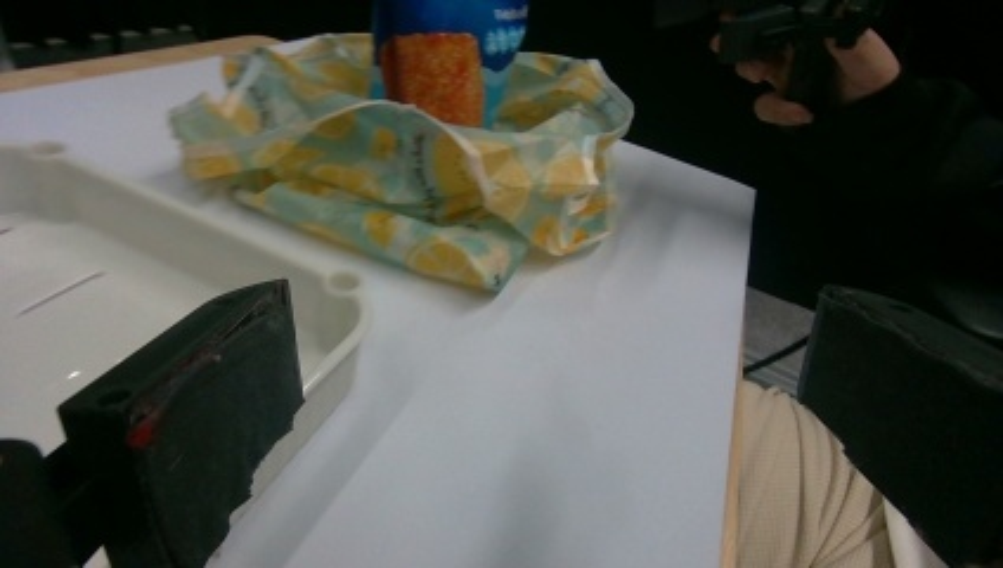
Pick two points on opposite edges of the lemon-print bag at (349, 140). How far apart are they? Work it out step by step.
True size: about 28.1 cm
Opposite edges: (174, 109), (614, 189)
Size in the image = sqrt((614 - 174)^2 + (189 - 109)^2) = 447 px
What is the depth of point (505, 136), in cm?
27.4
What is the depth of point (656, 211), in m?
0.414
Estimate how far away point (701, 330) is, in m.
0.301
